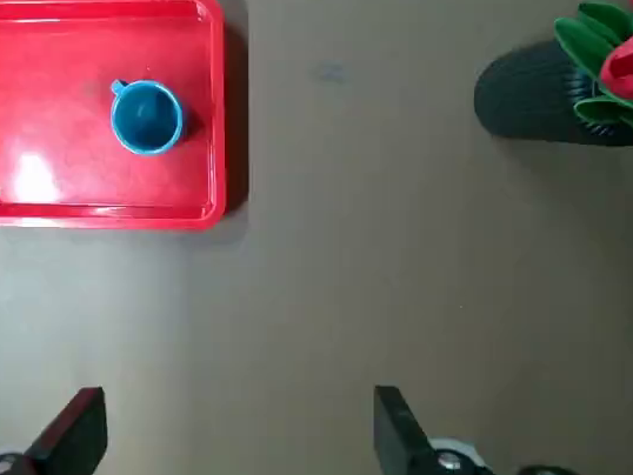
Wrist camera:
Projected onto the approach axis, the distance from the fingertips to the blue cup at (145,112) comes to 15 inches.
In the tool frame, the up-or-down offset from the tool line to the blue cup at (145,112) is 6 inches up.
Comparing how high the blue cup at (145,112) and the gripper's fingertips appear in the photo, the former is higher.
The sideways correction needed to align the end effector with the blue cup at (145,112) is 5 inches to the left.
